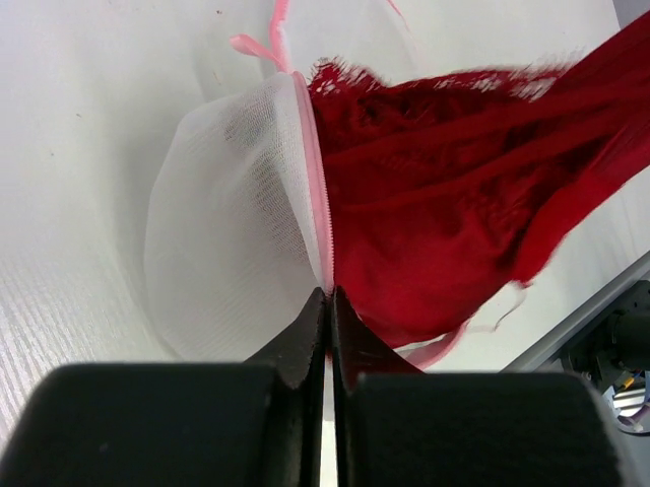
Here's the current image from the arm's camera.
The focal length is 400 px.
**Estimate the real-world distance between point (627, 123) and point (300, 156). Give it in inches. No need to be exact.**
I get 5in.

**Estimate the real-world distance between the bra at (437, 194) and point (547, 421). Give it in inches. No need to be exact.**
I get 6in.

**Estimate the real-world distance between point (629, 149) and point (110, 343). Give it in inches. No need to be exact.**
I get 10in.

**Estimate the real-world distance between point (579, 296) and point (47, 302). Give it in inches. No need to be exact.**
I get 19in.

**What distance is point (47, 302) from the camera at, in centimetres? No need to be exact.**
Approximately 21cm.

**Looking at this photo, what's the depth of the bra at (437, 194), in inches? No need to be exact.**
Approximately 7in.

